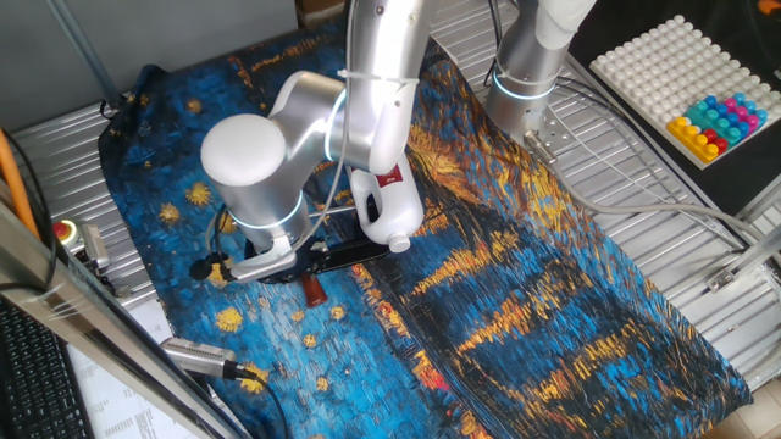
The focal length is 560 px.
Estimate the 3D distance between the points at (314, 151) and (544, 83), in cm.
58.0
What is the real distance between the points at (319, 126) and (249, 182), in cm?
11.3
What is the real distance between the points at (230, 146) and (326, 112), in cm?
13.4
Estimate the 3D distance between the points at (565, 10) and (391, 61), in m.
0.419
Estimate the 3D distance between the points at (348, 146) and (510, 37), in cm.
50.2
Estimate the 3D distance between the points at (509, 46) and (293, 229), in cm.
56.0
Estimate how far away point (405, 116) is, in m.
0.687
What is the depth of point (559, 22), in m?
0.938
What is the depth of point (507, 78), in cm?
109.0
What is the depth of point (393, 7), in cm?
63.1
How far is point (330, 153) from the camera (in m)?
0.704
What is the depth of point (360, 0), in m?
0.646
